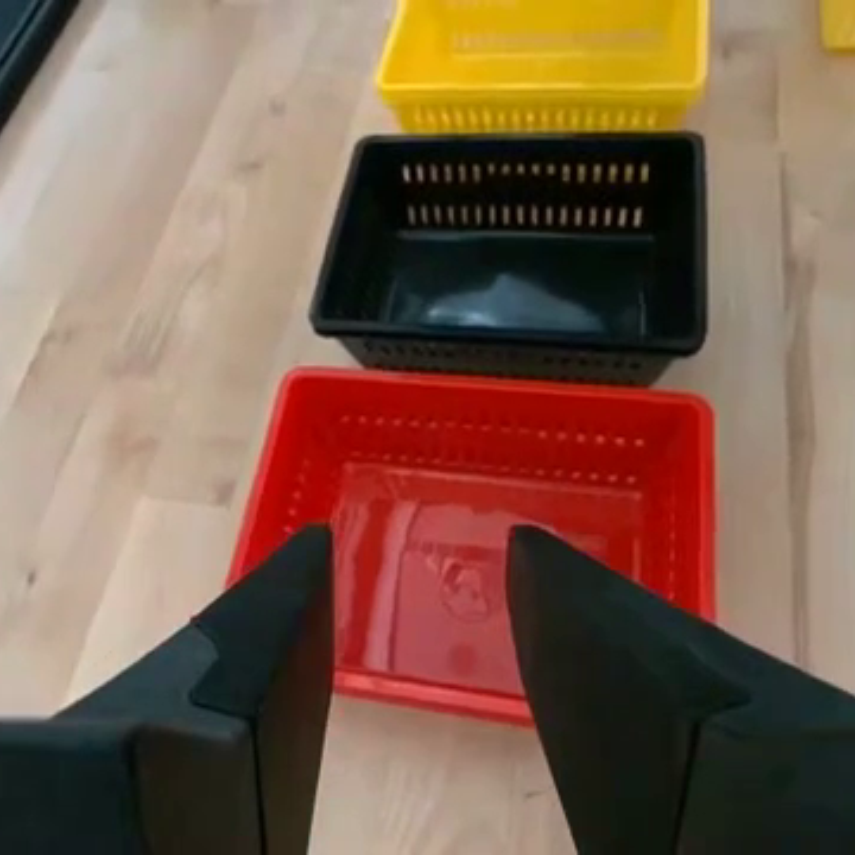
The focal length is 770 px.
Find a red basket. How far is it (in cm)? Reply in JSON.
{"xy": [409, 459], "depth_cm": 31.8}
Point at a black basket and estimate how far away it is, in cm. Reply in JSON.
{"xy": [516, 262], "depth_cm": 38.1}
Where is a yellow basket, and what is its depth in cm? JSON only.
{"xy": [495, 62], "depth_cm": 44.5}
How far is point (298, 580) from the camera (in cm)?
8.7
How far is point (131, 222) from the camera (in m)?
0.459
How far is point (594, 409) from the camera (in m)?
0.271
